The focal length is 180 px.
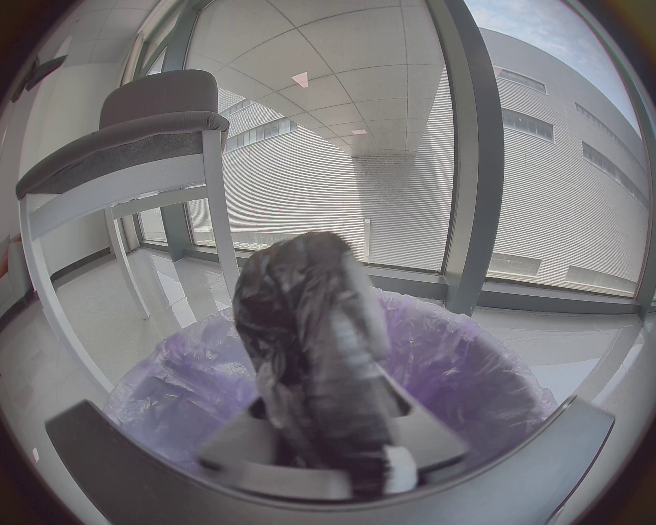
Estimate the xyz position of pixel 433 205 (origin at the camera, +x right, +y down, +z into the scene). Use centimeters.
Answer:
(32.5, -17.4, 47.9)

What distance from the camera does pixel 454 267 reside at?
422 millimetres

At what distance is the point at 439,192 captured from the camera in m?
0.46

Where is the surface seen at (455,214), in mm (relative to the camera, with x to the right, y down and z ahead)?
(364, -137, 428)

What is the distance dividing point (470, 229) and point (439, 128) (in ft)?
1.06

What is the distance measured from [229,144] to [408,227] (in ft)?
2.81

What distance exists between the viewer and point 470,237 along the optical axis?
33.2 centimetres

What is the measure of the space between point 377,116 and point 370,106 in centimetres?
4.2

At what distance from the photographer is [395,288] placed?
21.18 inches

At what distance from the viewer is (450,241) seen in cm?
47.4

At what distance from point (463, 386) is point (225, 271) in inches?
11.57

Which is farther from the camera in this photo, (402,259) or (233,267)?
(402,259)

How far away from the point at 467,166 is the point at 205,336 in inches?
21.69

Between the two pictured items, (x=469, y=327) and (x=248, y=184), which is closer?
(x=469, y=327)

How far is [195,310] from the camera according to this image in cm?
49.3

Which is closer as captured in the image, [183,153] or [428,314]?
[428,314]

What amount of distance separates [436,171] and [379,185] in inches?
7.18

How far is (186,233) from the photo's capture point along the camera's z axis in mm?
976

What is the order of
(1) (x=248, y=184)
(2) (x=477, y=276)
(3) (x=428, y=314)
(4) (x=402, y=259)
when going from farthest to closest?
(1) (x=248, y=184), (4) (x=402, y=259), (2) (x=477, y=276), (3) (x=428, y=314)

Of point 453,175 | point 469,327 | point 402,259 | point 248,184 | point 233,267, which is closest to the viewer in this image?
point 469,327

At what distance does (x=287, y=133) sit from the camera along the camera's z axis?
562mm

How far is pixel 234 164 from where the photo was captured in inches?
27.53

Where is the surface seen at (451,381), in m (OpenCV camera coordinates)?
(0.081, 0.077, 0.087)
